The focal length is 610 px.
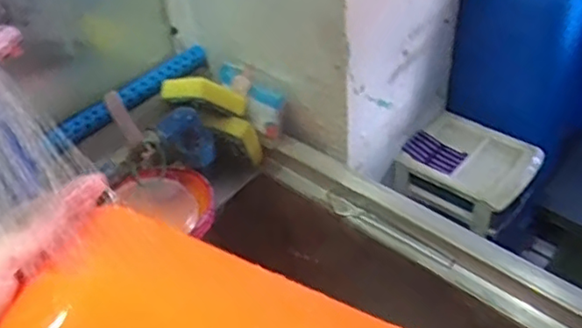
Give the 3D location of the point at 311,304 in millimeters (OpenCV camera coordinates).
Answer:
(13, 91, 397)

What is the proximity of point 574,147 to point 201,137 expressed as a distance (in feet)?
2.15

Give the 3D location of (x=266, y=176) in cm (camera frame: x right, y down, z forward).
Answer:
(-3.2, 1.6, 77.2)

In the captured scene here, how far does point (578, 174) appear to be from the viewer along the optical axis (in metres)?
1.04

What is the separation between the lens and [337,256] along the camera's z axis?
761 millimetres

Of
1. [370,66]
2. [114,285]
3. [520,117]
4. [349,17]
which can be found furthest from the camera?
[520,117]

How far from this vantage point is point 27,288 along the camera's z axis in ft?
1.01

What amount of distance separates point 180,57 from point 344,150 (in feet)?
0.85

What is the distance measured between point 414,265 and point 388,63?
0.24 meters

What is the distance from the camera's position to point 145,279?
13.06 inches

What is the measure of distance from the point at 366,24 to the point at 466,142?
0.32 metres

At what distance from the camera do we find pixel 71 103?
0.72 metres

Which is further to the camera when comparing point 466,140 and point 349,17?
point 466,140

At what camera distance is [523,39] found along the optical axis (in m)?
0.88

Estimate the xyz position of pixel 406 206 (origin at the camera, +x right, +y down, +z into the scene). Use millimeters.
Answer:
(127, 47, 674)

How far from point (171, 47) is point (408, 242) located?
0.40 meters

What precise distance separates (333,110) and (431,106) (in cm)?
23.8

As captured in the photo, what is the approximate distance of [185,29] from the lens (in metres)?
0.81

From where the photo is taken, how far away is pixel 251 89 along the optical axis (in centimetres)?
75.5

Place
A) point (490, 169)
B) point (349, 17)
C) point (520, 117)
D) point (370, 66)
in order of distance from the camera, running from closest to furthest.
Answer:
point (349, 17) → point (370, 66) → point (490, 169) → point (520, 117)

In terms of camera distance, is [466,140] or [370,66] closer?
[370,66]

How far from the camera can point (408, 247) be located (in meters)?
0.66

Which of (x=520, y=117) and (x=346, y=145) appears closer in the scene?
(x=346, y=145)
